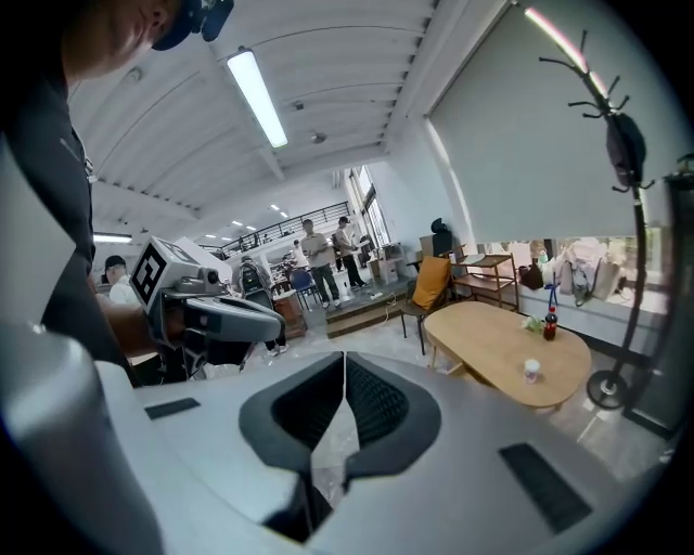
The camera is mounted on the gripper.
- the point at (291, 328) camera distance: 100 inches
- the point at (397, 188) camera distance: 111 inches
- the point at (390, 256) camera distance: 124 inches
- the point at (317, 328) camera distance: 108 inches
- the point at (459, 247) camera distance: 66 inches
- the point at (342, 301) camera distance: 122 inches
